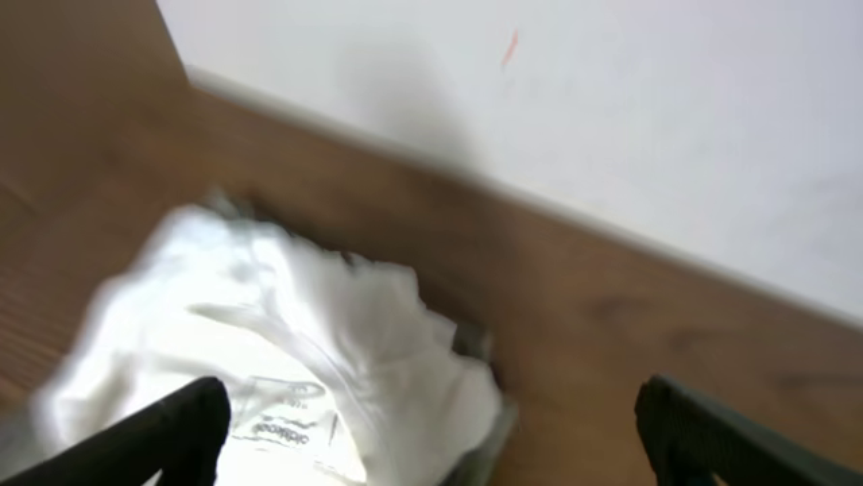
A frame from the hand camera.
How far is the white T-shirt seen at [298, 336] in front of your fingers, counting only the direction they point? Approx. 6.4 in.
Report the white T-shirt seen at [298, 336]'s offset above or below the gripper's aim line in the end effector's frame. It's 4.4 in down.
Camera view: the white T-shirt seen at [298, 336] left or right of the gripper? For the white T-shirt seen at [298, 336], it's left.
